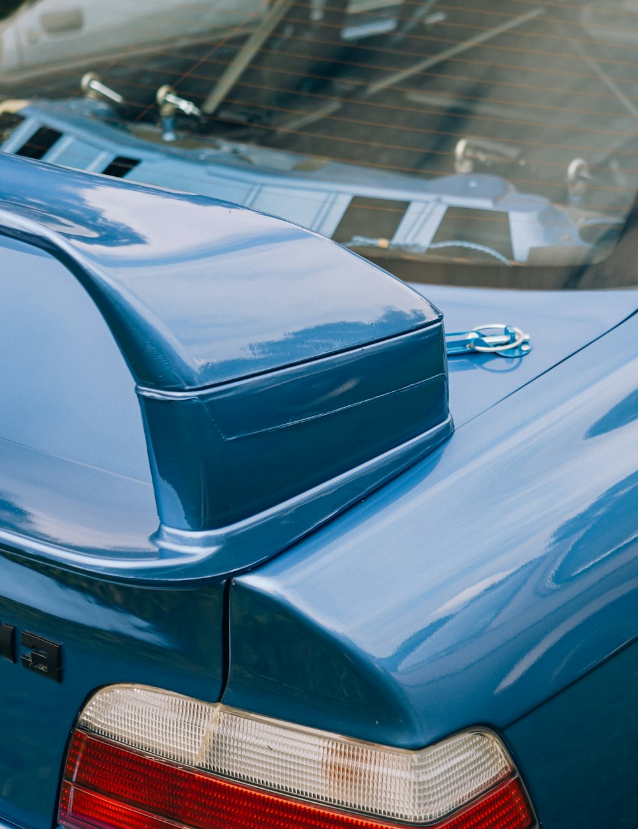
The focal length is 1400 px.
Depth to the metal carabiner at (490, 341), please. Answer in a sentence.
Its depth is about 1.34 m.
